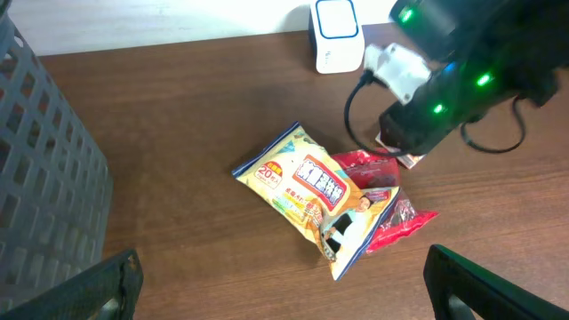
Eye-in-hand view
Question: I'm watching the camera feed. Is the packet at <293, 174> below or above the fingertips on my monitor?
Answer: Above

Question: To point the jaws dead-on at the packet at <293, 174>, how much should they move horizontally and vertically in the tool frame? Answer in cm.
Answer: Right by 1.2 cm, down by 12.3 cm

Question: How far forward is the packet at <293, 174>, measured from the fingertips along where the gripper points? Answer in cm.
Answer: About 28.3 cm

